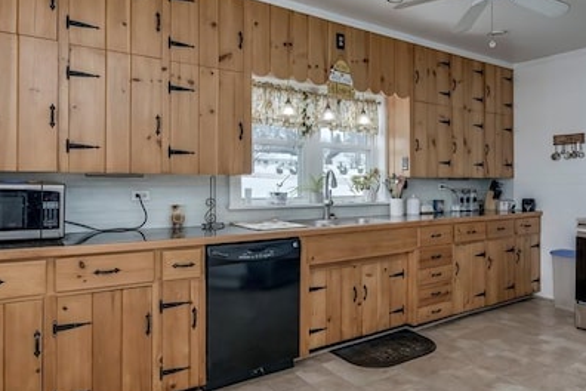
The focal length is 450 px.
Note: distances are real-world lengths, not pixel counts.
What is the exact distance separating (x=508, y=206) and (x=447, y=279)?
1.41 m

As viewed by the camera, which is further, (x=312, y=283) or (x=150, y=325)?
(x=312, y=283)

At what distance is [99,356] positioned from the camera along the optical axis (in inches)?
101

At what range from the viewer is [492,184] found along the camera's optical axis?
507 cm

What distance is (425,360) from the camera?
3.22 meters

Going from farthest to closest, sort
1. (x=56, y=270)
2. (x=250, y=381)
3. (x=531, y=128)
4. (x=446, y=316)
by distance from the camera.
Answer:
(x=531, y=128)
(x=446, y=316)
(x=250, y=381)
(x=56, y=270)

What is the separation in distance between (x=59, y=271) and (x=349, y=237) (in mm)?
1872

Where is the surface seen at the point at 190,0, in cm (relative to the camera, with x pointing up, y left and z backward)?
(128, 66, -303)

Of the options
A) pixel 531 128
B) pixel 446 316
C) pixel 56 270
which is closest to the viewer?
pixel 56 270

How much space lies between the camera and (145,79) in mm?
2899

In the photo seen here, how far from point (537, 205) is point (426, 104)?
185 centimetres

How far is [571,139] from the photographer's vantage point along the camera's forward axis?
4458 mm

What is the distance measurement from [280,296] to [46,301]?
1.33 metres

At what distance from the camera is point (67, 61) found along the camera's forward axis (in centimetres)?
269

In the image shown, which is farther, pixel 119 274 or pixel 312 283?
pixel 312 283

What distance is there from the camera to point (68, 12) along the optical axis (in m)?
2.68

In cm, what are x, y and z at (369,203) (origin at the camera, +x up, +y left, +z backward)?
(-8, -75, -431)

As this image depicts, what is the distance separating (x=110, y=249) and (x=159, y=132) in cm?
81

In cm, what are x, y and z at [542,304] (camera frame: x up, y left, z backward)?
(-115, -263, -454)

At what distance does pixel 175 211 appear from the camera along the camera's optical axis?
330 cm

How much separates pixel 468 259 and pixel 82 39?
3.53m

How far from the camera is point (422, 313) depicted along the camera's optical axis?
12.7 feet

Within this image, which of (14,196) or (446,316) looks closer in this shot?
(14,196)
